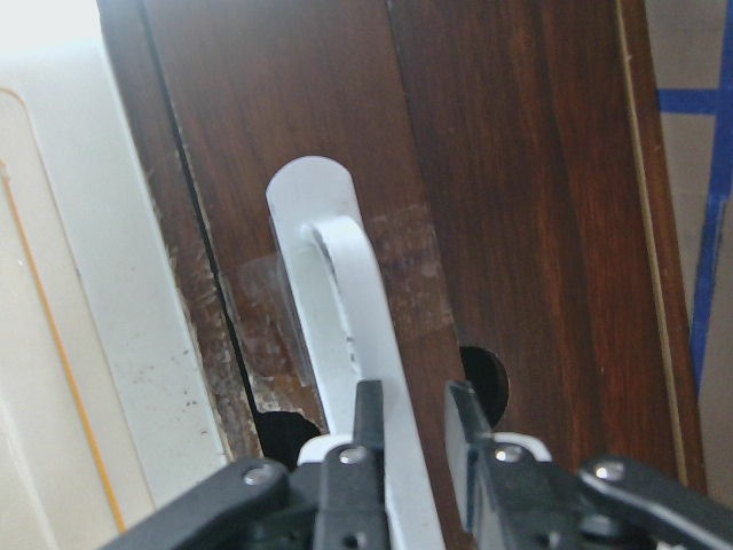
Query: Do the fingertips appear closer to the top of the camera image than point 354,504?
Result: yes
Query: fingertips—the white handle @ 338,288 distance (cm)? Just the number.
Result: 4.1
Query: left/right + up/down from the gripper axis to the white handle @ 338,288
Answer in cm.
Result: 2.3 left, then 3.3 up
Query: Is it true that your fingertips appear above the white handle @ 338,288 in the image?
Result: no
